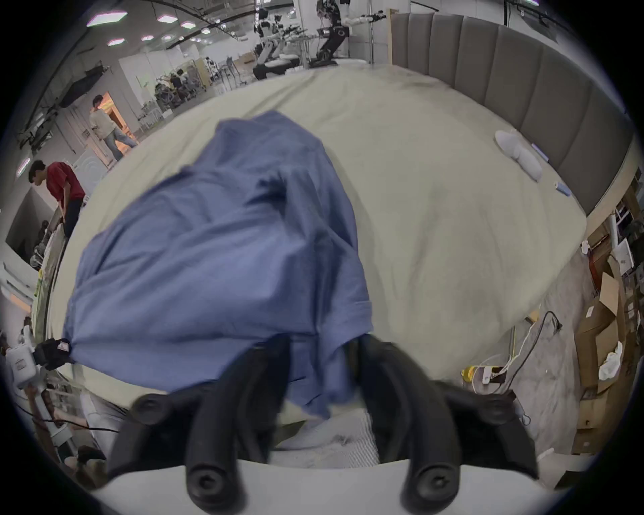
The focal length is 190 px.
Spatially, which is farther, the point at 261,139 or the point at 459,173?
the point at 261,139

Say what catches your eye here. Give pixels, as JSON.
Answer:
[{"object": "padded grey headboard", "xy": [523, 76]}]

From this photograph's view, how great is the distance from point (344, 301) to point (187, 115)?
1.045 metres

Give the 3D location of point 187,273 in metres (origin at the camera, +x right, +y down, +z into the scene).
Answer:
(-0.158, 0.018, 0.188)

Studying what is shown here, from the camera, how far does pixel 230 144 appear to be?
1.073 feet

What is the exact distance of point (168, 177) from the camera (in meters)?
0.318

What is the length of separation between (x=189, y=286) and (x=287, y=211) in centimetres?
14.1

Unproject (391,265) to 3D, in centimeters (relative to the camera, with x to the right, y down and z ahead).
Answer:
(5.8, 0.6, 15.2)

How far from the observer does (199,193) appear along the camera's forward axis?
27.2cm

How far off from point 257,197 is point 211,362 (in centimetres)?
20.7

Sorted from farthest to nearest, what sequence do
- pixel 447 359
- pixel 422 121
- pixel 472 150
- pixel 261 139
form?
pixel 261 139
pixel 422 121
pixel 472 150
pixel 447 359

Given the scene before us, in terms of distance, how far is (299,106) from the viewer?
33.1 centimetres

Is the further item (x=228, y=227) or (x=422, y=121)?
(x=422, y=121)

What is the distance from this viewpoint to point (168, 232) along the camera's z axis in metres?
0.243

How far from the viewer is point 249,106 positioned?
394mm

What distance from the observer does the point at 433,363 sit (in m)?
0.113

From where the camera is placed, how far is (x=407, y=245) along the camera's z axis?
0.158 metres

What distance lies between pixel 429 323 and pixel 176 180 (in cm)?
49.8
